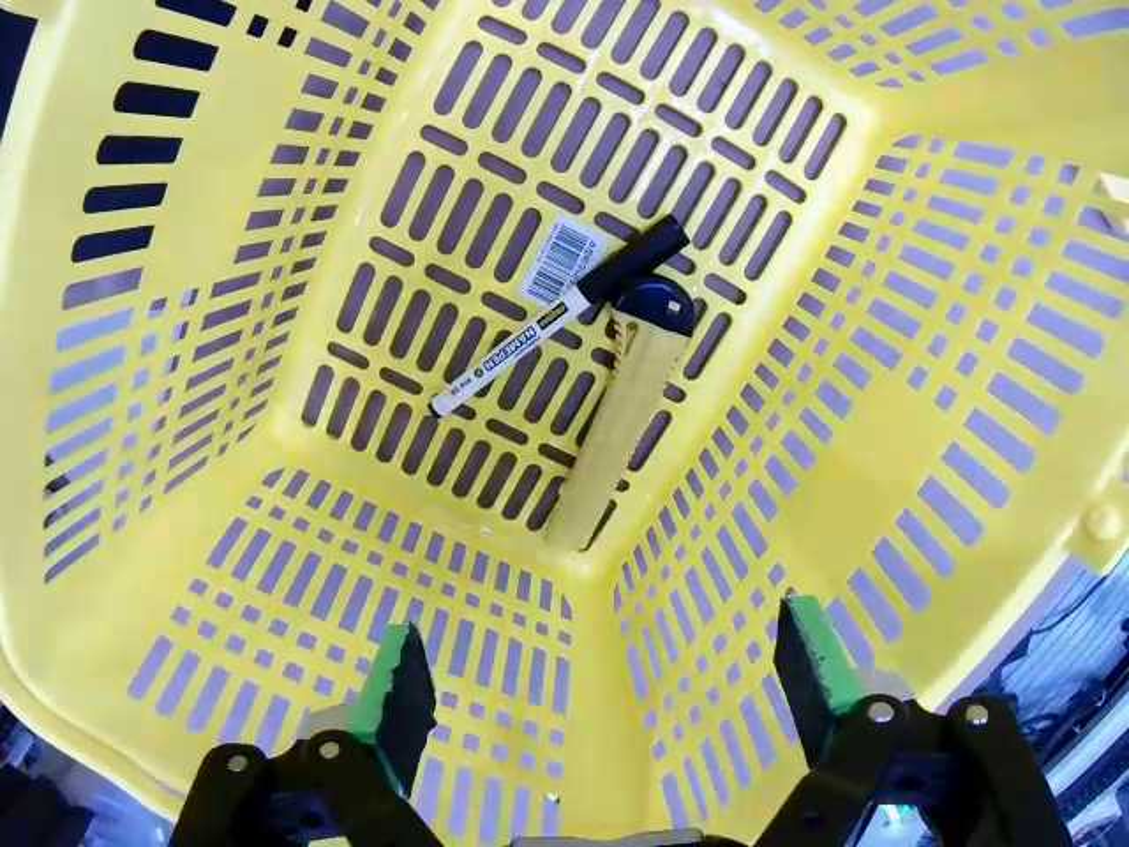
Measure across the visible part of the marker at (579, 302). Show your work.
Actual size: about 13.6 cm
Endpoints: (432, 413), (679, 227)
Size in pixels = sqrt((679 - 432)^2 + (413 - 227)^2) = 309 px
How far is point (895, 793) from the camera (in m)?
0.084
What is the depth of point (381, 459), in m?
0.306
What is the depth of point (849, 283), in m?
0.233
